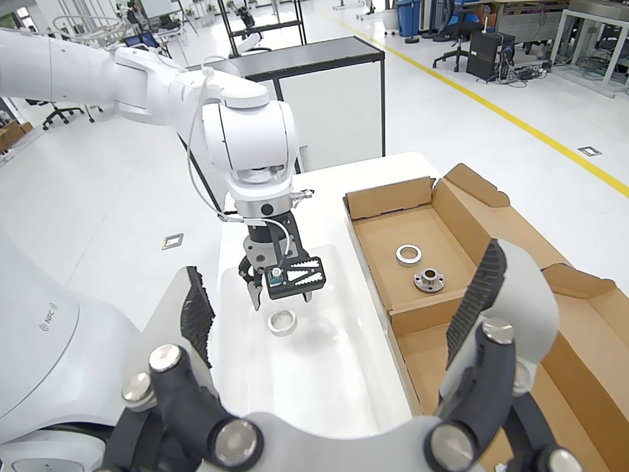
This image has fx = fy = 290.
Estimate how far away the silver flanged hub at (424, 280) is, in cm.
52.4
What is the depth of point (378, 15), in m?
5.065
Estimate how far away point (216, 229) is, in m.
1.788
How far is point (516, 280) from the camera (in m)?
0.084
